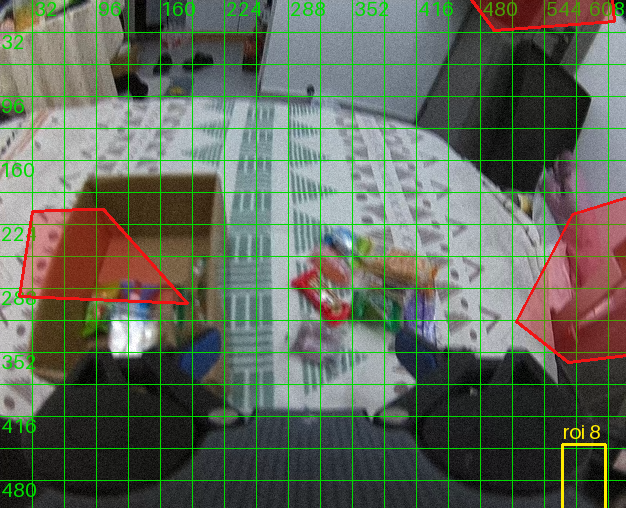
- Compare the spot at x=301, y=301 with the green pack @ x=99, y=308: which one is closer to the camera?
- the green pack @ x=99, y=308
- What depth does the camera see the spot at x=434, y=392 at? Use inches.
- ~2.7 inches
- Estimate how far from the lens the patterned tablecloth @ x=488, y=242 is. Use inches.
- ~17.0 inches
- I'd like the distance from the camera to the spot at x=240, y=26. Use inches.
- ~73.2 inches
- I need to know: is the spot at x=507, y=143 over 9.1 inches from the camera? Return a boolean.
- true
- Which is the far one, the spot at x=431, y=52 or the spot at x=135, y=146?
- the spot at x=431, y=52
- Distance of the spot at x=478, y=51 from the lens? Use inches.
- ~36.4 inches
